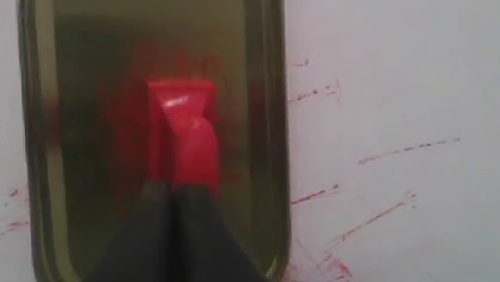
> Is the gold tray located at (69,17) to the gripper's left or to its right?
Left
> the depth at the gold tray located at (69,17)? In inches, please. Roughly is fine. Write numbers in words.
Eight inches
